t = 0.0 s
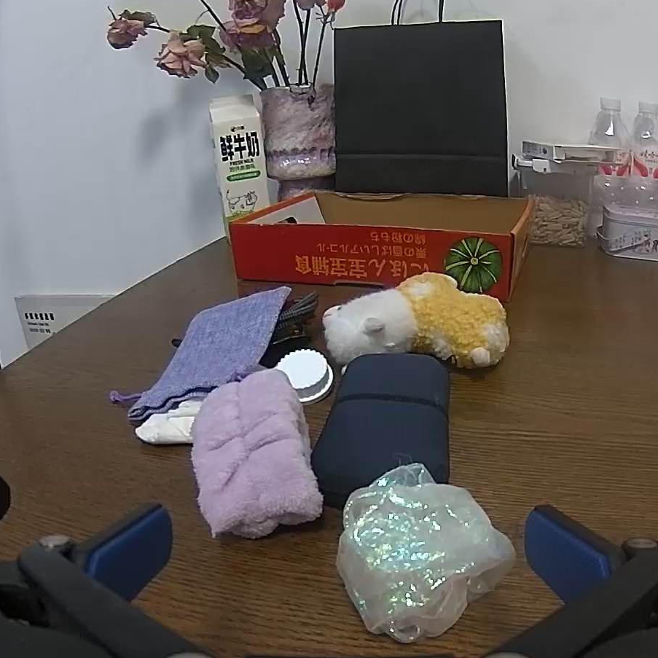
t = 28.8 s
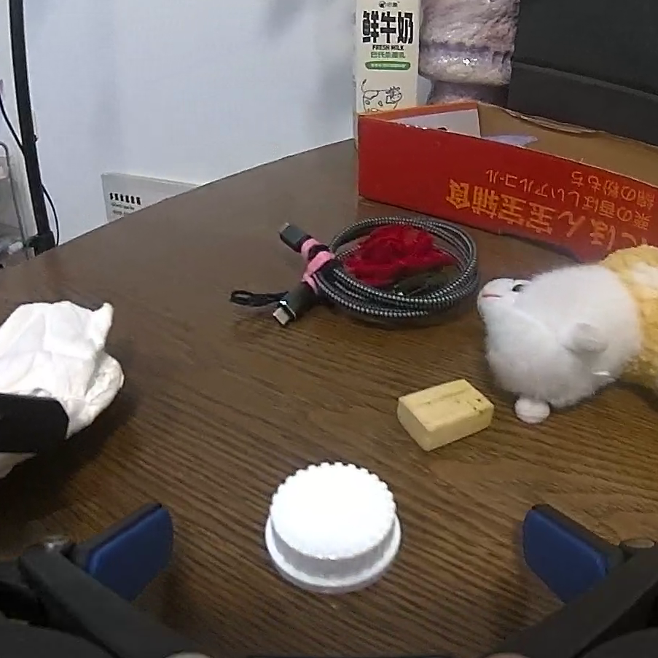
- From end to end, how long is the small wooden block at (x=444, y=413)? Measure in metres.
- 0.034 meters
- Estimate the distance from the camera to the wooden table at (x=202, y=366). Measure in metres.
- 0.236 meters
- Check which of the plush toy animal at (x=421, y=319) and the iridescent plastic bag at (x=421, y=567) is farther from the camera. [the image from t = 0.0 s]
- The plush toy animal
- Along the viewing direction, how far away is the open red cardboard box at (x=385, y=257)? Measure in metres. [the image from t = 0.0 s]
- 0.541 meters
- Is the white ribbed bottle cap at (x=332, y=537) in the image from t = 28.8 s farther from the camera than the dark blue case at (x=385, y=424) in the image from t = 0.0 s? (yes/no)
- No
